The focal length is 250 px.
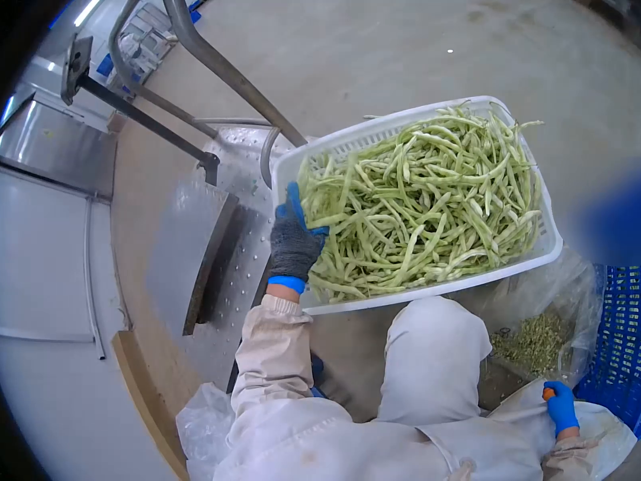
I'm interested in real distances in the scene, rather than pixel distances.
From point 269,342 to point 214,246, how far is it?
0.528m

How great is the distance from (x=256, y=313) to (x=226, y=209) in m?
0.506

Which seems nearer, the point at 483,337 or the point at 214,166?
the point at 483,337

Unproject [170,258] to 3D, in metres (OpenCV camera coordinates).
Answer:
(-0.643, 0.068, 0.914)

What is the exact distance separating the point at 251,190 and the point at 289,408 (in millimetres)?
752

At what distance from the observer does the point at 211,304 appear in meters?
0.841

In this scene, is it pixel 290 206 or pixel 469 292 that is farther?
pixel 469 292

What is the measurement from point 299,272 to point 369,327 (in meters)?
0.493

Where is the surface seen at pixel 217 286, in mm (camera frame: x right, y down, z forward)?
(-382, 163, 840)

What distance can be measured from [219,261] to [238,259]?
0.325 feet

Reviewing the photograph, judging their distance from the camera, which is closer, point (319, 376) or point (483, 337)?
point (483, 337)

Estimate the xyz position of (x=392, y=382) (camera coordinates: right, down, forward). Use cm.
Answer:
(10.2, 21.2, 31.3)

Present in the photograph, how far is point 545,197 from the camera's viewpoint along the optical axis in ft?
1.071

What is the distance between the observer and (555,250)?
302 millimetres

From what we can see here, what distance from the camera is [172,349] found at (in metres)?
1.238

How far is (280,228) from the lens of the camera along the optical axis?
1.246ft

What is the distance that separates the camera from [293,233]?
1.218 ft

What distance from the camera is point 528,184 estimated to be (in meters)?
0.356

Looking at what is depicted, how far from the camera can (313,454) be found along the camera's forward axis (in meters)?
0.139

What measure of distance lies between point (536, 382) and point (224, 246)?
3.648ft

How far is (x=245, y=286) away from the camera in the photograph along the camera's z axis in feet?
2.544
